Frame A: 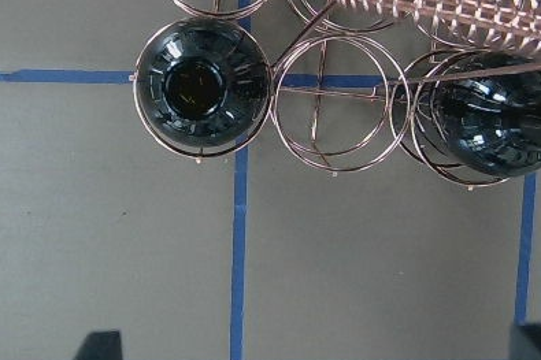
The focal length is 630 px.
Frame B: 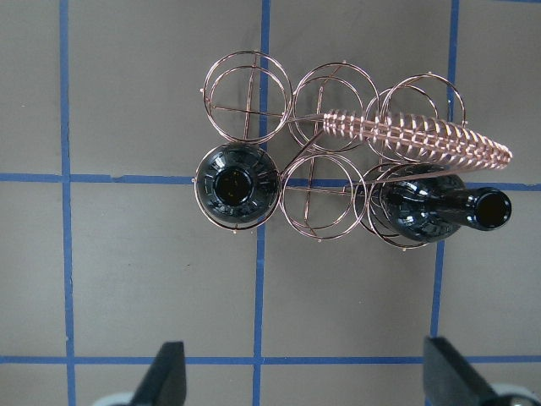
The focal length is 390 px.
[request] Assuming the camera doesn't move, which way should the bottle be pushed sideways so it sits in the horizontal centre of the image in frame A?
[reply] left
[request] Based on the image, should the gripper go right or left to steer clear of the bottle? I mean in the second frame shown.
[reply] left
